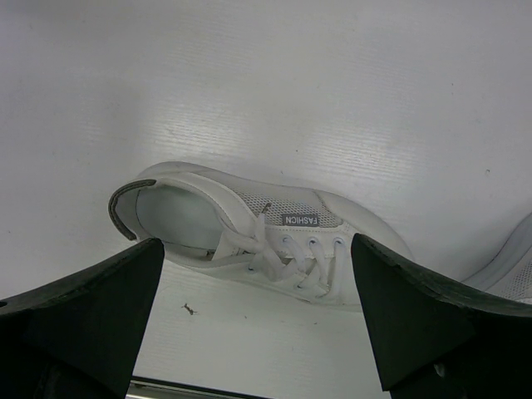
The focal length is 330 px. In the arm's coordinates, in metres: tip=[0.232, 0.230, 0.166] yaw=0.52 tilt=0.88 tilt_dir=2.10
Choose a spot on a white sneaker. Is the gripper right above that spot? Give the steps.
White sneaker: at (279, 238)
Going straight down, the gripper lands at: (261, 232)
Error right in the picture: about 0.012 m
Error up in the picture: about -0.006 m
Picture right, in the arm's axes = (cos(yaw), sin(yaw)) = (cos(0.52), sin(0.52)) = (0.868, 0.497)
Picture up, in the arm's axes = (-sin(yaw), cos(yaw)) = (-0.497, 0.868)
Move = error right * picture right + error up * picture up = 0.012 * (0.868, 0.497) + (-0.006) * (-0.497, 0.868) = (0.013, 0.001) m
Goal = tip + move = (0.232, 0.230) + (0.013, 0.001) = (0.245, 0.231) m
Distance to move = sqrt(0.013^2 + 0.001^2) = 0.013 m
Lined up (within 0.02 m)? 0.013 < 0.02, so yes
